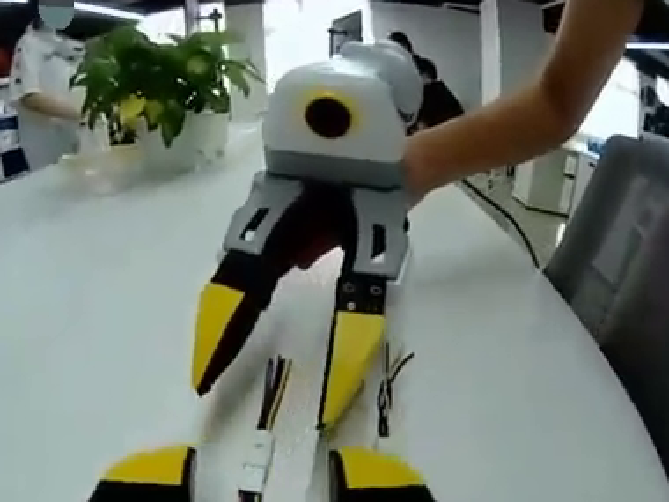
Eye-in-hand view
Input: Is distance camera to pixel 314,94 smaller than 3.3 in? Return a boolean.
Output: false
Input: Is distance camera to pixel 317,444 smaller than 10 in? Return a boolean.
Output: true
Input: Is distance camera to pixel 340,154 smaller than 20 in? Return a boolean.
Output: true
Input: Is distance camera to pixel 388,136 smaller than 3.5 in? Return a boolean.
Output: false
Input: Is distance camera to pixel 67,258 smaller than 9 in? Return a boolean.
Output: false
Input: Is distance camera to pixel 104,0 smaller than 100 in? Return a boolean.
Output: false
